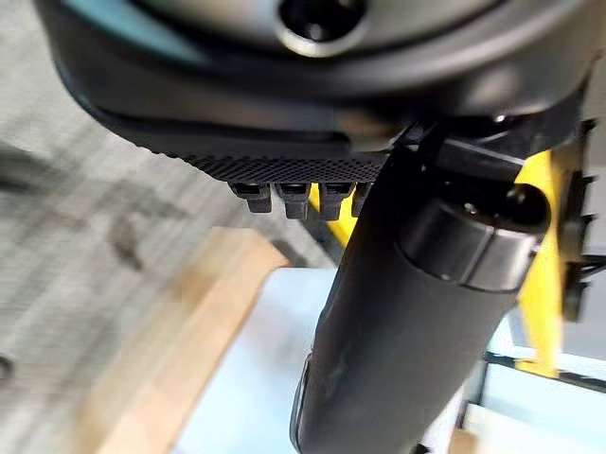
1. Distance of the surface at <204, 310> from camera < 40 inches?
Yes
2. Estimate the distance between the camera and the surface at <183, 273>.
Somewhere near 24.5 inches.
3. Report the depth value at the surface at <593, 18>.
Estimated at 1.5 inches.
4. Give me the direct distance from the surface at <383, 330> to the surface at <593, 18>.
Straight line: 2.4 inches.
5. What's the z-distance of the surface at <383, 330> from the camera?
It's about 2.6 inches away.
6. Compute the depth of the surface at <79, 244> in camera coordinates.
About 21.8 inches.
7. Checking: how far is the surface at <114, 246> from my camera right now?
It's 23.2 inches away.
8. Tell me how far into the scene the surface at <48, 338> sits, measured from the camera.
20.7 inches from the camera.
